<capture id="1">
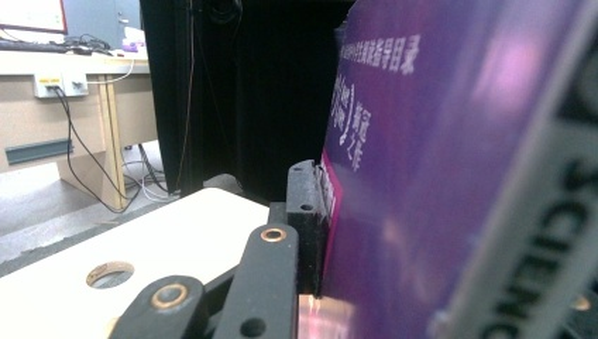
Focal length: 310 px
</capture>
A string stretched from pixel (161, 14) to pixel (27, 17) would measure 60 centimetres.
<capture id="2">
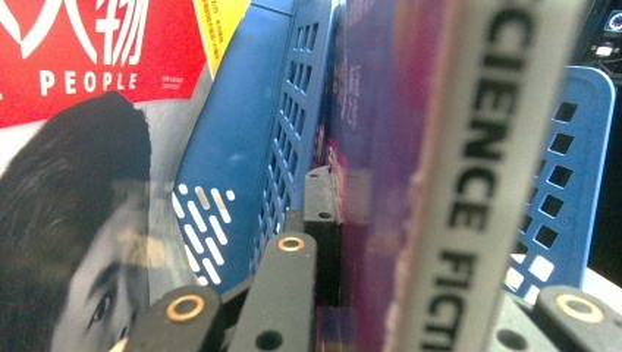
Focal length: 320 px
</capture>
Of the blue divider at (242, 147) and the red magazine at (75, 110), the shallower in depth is the red magazine.
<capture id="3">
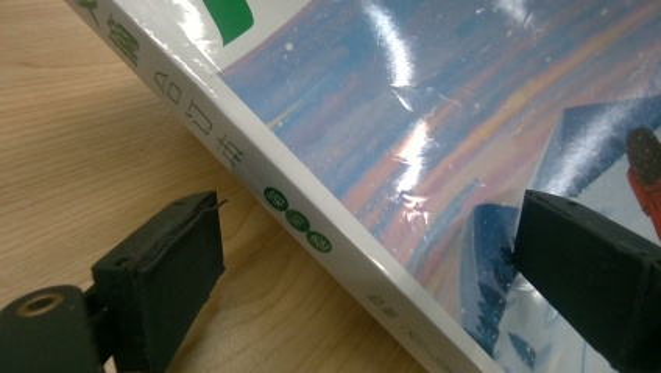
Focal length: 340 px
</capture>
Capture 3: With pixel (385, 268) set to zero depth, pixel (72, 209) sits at 4 centimetres.
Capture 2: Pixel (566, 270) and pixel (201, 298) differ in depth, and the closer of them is pixel (201, 298).
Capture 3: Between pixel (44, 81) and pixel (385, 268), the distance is 15 centimetres.
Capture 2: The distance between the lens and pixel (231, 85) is 20 centimetres.
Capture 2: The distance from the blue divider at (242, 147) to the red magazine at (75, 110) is 13 centimetres.
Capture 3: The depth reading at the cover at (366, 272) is 7 centimetres.
